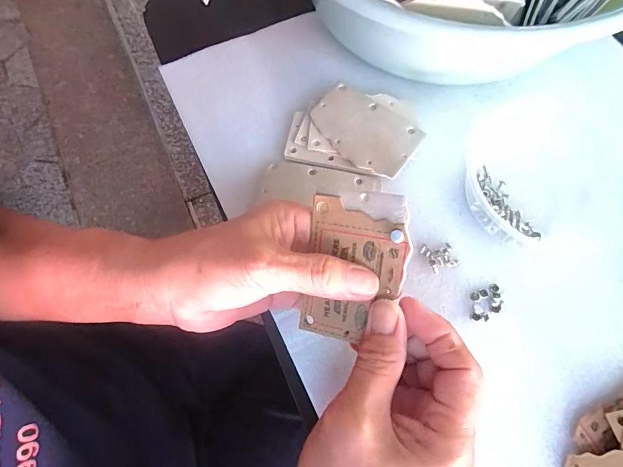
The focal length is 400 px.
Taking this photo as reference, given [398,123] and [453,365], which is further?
[398,123]

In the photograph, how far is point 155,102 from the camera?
1243 millimetres

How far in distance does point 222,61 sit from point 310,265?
9.24 inches

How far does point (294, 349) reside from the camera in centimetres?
26.9

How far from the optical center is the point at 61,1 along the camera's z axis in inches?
55.36

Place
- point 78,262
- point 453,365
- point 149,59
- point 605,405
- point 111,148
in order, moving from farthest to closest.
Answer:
point 149,59 > point 111,148 > point 605,405 > point 78,262 > point 453,365

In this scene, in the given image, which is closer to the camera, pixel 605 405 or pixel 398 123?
pixel 605 405

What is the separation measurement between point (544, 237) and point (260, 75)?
0.257 metres

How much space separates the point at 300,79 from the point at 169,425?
12.92 inches

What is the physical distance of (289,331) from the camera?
10.72 inches

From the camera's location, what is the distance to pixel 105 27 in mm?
1355

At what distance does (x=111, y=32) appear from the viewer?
1.347m

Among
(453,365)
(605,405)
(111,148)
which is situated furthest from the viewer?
(111,148)

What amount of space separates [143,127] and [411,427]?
1.218m

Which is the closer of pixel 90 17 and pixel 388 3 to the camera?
pixel 388 3

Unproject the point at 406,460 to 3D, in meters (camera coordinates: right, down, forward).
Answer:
(0.041, 0.099, 0.176)

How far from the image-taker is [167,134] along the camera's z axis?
1202 millimetres

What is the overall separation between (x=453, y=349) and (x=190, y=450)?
28.8cm

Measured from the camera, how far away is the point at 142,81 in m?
1.277

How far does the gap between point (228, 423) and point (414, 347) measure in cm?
27.9

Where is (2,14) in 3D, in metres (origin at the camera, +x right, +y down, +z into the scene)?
(-1.149, -0.815, 1.407)

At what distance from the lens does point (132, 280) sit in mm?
214

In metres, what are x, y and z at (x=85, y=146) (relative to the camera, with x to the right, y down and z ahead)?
(-0.677, -0.261, 1.152)
